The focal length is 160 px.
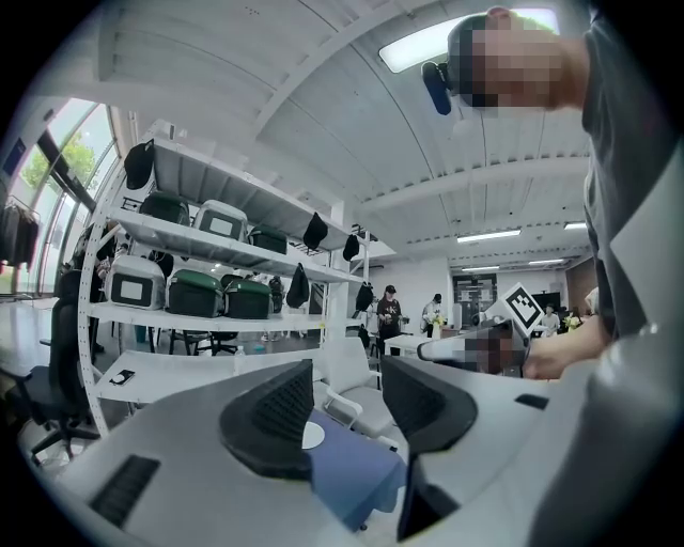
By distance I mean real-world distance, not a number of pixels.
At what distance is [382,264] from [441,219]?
8.999 ft

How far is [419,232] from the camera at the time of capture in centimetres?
353.3

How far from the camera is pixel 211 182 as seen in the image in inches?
31.41

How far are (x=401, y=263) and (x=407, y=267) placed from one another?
26.0cm

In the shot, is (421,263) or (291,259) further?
(421,263)

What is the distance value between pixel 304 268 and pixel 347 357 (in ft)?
2.580

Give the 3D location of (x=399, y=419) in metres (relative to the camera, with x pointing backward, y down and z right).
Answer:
(-0.067, 0.077, 0.029)

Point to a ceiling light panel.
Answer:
(417, 49)

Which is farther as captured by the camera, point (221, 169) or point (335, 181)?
point (335, 181)

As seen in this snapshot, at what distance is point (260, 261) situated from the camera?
3.767 feet

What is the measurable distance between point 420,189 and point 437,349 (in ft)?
8.110

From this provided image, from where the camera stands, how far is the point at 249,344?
253.3 cm

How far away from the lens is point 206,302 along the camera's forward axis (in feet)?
2.335

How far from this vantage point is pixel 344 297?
2082 millimetres

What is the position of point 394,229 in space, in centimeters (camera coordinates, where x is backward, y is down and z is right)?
(-348.7, -108.1, 113.5)

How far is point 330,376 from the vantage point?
1021mm

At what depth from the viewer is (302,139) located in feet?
4.786

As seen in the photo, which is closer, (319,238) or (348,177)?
(319,238)
